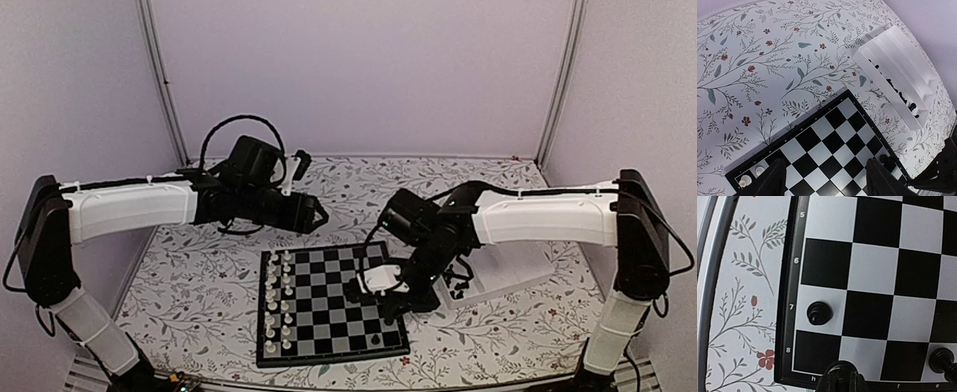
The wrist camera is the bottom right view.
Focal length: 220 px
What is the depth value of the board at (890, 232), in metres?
That's 0.138 metres.
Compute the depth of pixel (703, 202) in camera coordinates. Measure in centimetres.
I'd estimate 16.4 centimetres.
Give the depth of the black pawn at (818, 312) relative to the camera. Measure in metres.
0.141 metres from the camera.
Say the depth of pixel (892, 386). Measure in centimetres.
Estimated at 15.0 centimetres.
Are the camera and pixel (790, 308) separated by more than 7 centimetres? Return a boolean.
True
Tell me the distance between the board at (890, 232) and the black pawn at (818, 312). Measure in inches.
Roughly 2.8 inches in a straight line.
